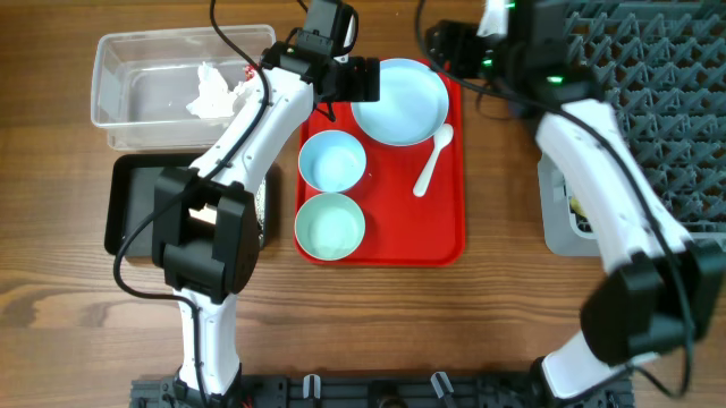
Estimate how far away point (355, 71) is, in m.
0.781
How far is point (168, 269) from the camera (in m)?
0.529
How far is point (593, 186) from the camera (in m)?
0.482
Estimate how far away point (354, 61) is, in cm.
77.9
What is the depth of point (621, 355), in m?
0.456
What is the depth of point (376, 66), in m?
0.799
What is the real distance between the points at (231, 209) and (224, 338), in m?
0.217
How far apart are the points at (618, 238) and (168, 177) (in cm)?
41.1
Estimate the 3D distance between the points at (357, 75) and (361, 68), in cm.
1.1
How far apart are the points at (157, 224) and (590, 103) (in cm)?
44.9
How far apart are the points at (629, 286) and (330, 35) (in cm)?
45.1
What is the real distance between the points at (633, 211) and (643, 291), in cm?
7.4
